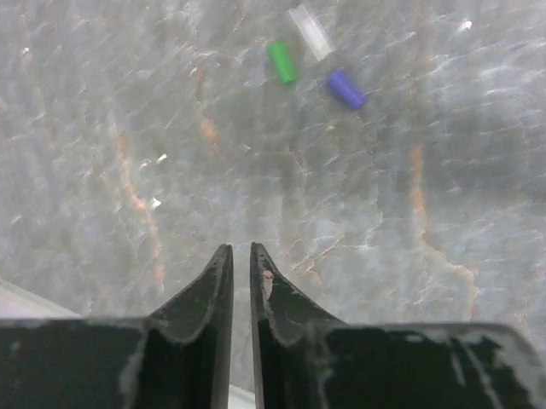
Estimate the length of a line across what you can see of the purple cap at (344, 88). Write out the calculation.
Real size ~ 3.2 cm
Opposite edges: (331, 74), (360, 106)
Size in pixels = sqrt((360 - 331)**2 + (106 - 74)**2) = 43 px
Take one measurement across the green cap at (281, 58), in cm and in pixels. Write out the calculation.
Real size ~ 3.3 cm
Opposite edges: (274, 41), (291, 81)
Size in pixels = sqrt((291 - 274)**2 + (81 - 41)**2) = 43 px
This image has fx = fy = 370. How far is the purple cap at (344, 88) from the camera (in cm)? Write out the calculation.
Depth = focal length * real size / size in pixels = 370 * 3.2 / 43 = 27.5 cm
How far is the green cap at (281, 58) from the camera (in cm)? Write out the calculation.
Depth = focal length * real size / size in pixels = 370 * 3.3 / 43 = 28.4 cm
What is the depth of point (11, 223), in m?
0.447
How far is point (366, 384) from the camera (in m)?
0.031
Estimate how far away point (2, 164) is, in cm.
42.5
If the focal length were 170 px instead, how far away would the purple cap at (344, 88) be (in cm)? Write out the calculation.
Depth = focal length * real size / size in pixels = 170 * 3.2 / 43 = 12.7 cm
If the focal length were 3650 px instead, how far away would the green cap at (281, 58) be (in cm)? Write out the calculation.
Depth = focal length * real size / size in pixels = 3650 * 3.3 / 43 = 280.1 cm
